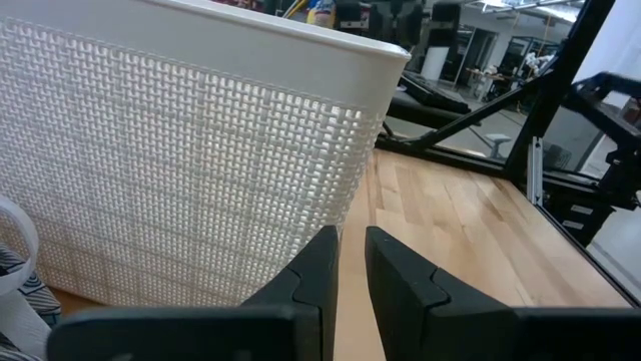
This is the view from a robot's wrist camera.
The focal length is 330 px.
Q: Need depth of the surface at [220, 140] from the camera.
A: around 0.150 metres
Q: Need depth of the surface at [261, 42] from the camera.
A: around 0.126 metres
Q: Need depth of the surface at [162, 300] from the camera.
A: around 0.216 metres
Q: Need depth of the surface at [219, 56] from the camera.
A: around 0.131 metres
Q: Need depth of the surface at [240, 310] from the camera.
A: around 0.036 metres
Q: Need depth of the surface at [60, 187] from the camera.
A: around 0.181 metres
